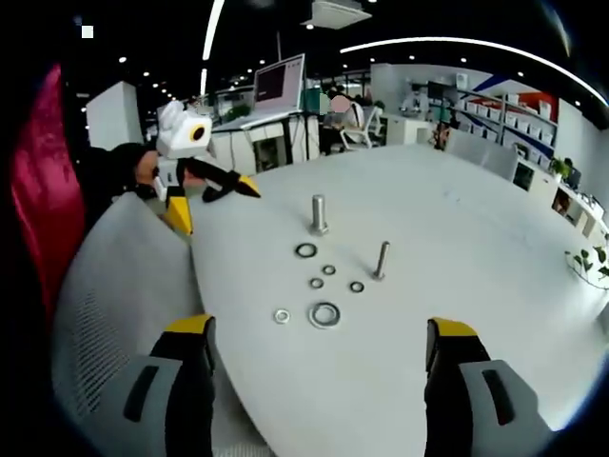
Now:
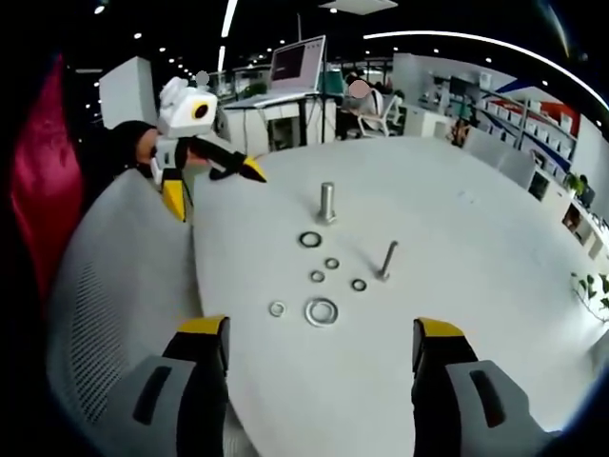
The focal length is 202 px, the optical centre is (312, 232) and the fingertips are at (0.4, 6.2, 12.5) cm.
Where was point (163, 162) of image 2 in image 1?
[166, 180]
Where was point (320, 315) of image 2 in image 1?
[323, 318]
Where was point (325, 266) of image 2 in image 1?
[323, 272]
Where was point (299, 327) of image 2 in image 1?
[303, 330]
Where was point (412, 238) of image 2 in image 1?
[403, 239]
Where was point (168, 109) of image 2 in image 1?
[168, 131]
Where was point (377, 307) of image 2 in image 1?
[377, 305]
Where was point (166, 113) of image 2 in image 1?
[165, 136]
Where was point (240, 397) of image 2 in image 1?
[252, 403]
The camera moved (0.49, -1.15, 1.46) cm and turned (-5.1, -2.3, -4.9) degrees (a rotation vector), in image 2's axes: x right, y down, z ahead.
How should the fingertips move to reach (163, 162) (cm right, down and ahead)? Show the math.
Match in image 1: (166, 180)
Lens distortion: too large to triangulate
Depth ~ 14.0 cm
Right of the camera ~ -13.7 cm
Down from the camera ~ -6.5 cm
From the fingertips = (right, down, depth) - fingertips = (-13.7, -6.5, 14.0) - (0.4, 6.2, 12.5) = (-14.1, -12.7, 1.5) cm
Would closing now pinch that exact spot? no
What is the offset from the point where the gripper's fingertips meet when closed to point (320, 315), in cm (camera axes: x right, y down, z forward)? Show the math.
Match in image 1: (323, 318)
Lens distortion: small
Corrected for the turn = (323, 318) rotated by (5.1, 2.3, 4.9) degrees = (324, 299)
Disparity in y = 299 - 315 = -16 px
Pixels from centre = 299 - 232 = 67 px
Depth = (focal length * move down - pixels from centre * move ahead) / disparity = (202 * (-1.15) - 67 * 1.46) / (-16) = (-232.3 - 97.82) / (-16) = -330.12 / (-16) = 20.6 cm
Right of the camera ~ 0.8 cm
Down from the camera ~ 9.0 cm
From the fingertips = (right, down, depth) - fingertips = (0.8, 9.0, 20.6) - (0.4, 6.2, 12.5) = (0.4, 2.8, 8.1) cm
Would closing now pinch that exact spot? no
